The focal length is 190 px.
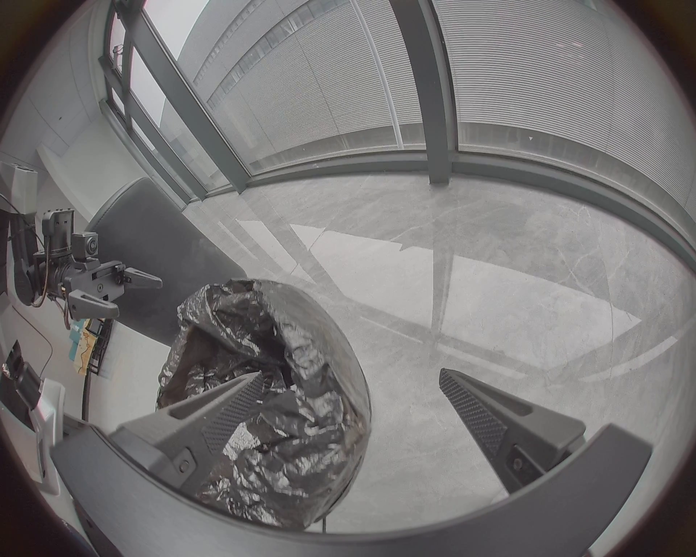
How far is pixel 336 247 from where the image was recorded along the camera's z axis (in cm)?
52.5

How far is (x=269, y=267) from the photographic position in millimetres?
590

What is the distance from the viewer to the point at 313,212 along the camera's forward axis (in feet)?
2.226

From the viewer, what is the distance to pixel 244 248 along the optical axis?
29.17 inches

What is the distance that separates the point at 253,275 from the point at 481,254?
66.9 centimetres

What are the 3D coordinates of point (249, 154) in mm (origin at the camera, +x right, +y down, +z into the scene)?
(-697, -889, 1094)

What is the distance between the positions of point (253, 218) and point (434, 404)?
1027mm

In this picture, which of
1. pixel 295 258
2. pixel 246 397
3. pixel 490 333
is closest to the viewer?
pixel 246 397

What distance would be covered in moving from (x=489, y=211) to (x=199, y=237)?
29.15 inches

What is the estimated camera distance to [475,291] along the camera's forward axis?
1.029 feet

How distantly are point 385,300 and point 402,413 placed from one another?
21.1cm

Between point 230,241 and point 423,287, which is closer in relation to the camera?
point 423,287

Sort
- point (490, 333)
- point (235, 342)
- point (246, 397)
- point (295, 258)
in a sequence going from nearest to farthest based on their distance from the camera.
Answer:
point (246, 397) < point (235, 342) < point (490, 333) < point (295, 258)

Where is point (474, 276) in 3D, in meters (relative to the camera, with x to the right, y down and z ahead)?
(0.254, -0.006, 0.330)

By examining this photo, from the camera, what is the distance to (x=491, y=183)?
447 mm

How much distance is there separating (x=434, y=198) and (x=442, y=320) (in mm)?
365

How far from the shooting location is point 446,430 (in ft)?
0.723

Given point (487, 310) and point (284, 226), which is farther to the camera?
point (284, 226)

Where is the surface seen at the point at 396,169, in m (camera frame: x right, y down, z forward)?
(0.191, -0.427, 0.652)

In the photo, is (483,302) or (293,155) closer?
(483,302)

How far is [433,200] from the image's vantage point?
48.8cm

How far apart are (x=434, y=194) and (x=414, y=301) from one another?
1.166 ft

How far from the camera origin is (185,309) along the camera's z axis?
16.9cm
